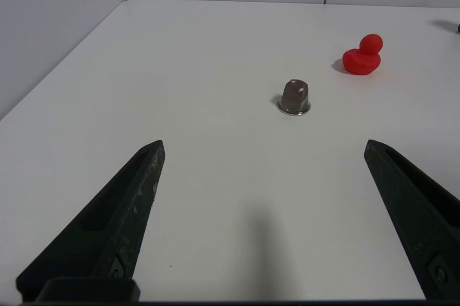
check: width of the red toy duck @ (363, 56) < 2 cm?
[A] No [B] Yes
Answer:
[A]
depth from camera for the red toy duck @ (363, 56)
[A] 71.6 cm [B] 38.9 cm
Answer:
[B]
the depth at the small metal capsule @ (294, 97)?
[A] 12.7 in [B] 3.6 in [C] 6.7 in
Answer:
[A]
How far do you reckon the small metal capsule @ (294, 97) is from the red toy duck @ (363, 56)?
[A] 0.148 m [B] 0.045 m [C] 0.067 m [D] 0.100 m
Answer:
[A]
